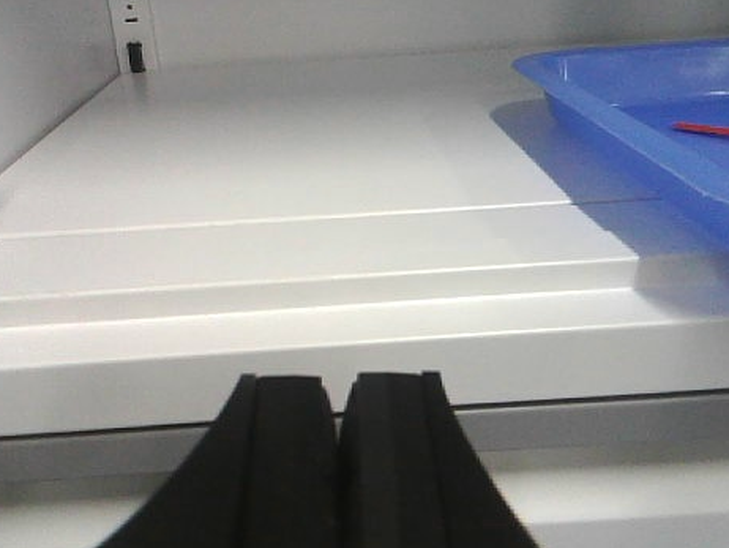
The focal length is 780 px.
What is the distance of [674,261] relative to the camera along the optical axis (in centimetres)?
25.3

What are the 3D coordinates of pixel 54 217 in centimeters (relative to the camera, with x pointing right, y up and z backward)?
(-12.8, 2.3, -31.8)

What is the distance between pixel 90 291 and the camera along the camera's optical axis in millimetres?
252

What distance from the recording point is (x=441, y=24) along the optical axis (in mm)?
624

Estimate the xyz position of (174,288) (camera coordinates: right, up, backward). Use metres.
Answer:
(-0.061, -0.005, -0.248)

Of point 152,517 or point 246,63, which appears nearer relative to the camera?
point 152,517

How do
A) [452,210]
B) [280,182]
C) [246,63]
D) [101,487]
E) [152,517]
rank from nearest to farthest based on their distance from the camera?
1. [152,517]
2. [101,487]
3. [452,210]
4. [280,182]
5. [246,63]

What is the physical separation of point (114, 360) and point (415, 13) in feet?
1.546

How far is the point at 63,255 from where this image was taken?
0.920 ft

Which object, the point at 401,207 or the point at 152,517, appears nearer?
the point at 152,517

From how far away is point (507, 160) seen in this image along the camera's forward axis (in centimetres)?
35.5

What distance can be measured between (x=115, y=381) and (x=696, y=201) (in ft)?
0.611

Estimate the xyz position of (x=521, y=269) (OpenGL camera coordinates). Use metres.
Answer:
(0.050, 0.002, -0.252)

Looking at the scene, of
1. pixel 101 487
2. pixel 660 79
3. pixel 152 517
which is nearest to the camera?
pixel 152 517

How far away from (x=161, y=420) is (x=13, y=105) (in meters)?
0.241

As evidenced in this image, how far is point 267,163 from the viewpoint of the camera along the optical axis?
0.376 meters

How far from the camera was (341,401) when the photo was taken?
23.0 cm

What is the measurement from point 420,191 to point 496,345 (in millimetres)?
109

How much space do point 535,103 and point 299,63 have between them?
0.768ft

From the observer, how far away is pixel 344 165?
1.199ft

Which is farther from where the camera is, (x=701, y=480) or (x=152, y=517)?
(x=701, y=480)

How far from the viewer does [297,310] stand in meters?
0.247

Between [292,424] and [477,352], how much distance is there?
0.441 feet
